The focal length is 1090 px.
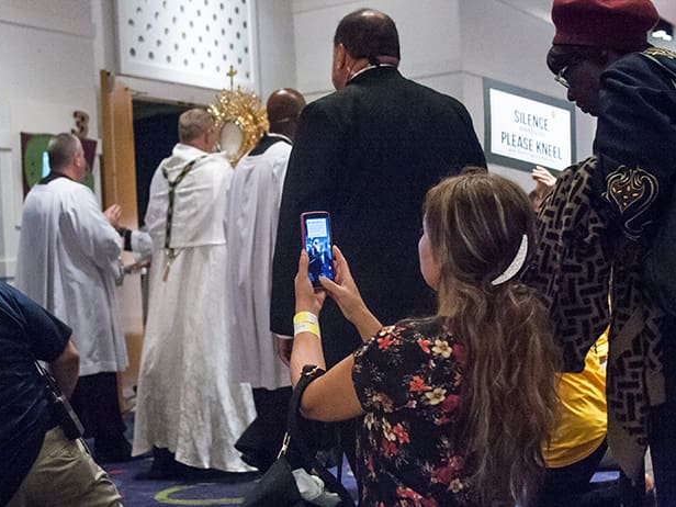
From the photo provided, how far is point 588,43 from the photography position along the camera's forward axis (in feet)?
5.88

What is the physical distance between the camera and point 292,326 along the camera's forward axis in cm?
249

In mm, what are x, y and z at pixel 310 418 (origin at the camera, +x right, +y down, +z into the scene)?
(-47, 276, 1811)

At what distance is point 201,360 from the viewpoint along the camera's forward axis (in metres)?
4.58

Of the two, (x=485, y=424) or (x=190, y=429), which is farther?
(x=190, y=429)

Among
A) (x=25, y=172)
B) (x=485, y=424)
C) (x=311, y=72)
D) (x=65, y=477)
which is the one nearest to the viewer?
(x=485, y=424)

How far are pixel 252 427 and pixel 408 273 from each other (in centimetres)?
163

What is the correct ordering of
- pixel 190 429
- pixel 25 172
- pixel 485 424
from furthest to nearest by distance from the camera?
pixel 25 172, pixel 190 429, pixel 485 424

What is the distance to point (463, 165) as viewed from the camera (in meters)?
2.67

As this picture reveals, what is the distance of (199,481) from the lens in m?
4.39

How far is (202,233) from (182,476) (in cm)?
103

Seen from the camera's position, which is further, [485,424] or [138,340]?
[138,340]

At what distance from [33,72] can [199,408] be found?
2.52 meters

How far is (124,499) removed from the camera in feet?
13.1

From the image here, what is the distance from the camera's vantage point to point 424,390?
5.47ft

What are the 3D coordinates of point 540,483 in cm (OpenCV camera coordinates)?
(33, 38, 178)

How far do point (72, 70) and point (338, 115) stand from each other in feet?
13.4

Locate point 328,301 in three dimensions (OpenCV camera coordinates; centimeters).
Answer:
(-2, 11, 258)

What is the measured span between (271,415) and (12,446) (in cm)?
161

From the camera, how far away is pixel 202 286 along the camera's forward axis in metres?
4.65

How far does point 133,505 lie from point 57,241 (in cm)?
159

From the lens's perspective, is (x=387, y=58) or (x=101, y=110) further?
(x=101, y=110)

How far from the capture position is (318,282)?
6.69 ft
